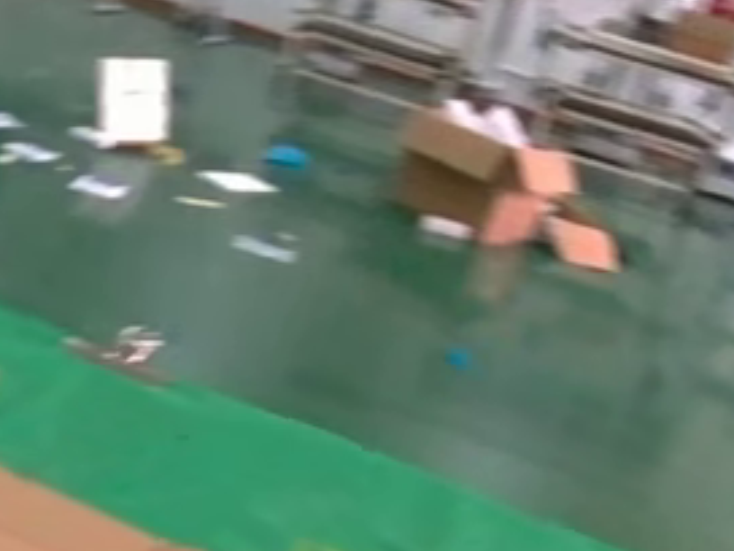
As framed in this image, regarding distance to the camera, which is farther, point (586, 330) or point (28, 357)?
point (586, 330)

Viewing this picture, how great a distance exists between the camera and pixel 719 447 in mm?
3074

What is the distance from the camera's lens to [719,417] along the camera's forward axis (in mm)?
3280

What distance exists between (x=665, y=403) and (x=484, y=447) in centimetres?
86.5

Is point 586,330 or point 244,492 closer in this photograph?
point 244,492

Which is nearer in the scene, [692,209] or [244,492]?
[244,492]

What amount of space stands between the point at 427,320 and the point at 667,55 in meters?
2.344

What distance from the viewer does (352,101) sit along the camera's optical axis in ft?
17.281

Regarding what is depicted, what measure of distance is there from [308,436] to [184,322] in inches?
79.87

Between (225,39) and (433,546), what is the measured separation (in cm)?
496.3

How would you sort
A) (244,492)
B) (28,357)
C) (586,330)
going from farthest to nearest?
(586,330) > (28,357) > (244,492)

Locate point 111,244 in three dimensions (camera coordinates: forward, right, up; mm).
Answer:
(3019, -742, 91)

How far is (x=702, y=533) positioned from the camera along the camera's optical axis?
2543mm

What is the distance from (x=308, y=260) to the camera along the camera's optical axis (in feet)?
11.430

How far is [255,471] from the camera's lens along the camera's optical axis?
2.097ft

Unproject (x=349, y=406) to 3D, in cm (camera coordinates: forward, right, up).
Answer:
(258.0, -4.8, -31.9)

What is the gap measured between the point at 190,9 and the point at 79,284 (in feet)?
9.795

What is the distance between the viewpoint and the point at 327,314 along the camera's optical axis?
10.135ft

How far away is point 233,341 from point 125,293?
32.1 cm

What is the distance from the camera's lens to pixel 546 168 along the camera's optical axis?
409.3cm

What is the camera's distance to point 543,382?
3107 mm

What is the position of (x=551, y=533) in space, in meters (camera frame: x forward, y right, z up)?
(0.684, 0.115, -0.163)

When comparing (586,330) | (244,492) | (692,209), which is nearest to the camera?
(244,492)
